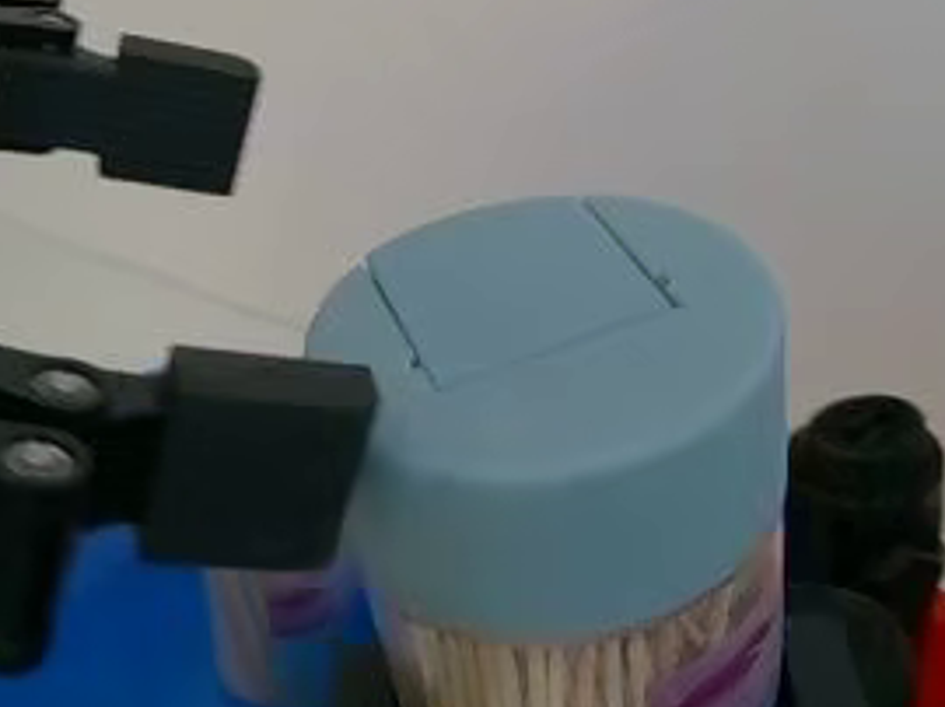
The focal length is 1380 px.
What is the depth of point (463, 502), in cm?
12.1
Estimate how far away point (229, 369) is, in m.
0.116
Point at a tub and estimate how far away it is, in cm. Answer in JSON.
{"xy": [568, 572], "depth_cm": 12.3}
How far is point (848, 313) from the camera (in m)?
0.506
